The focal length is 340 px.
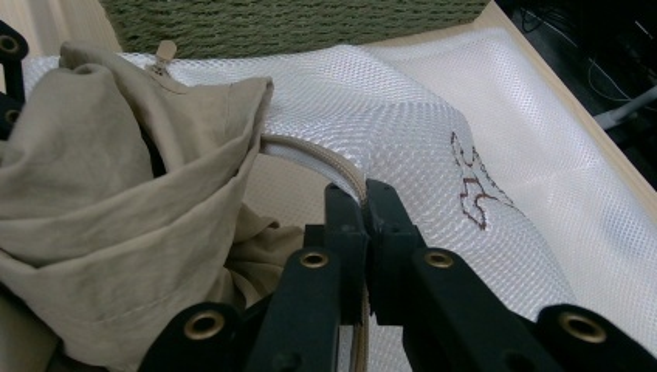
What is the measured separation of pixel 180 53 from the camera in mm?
265

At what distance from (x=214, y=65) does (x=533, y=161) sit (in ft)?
1.003

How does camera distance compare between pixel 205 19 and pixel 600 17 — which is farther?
pixel 600 17

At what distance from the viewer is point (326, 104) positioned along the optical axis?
0.955ft

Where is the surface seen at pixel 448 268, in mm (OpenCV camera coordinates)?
(24, 17, 68)

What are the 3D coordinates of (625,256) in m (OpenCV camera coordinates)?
(0.264, 0.063, 0.297)

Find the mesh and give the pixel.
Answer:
(433, 117)

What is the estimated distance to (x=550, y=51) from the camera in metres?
1.473

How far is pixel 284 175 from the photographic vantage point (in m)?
0.262

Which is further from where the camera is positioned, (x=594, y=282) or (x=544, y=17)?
(x=544, y=17)

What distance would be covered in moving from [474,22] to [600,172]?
21.1 centimetres

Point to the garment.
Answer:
[116, 210]

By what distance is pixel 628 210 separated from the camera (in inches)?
12.46

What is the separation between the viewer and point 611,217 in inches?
12.27

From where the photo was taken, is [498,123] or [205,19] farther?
[498,123]

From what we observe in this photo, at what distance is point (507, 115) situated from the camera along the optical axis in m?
0.340

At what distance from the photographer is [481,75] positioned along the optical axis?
14.02 inches

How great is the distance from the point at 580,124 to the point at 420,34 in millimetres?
195

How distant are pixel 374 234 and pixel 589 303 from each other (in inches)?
11.41
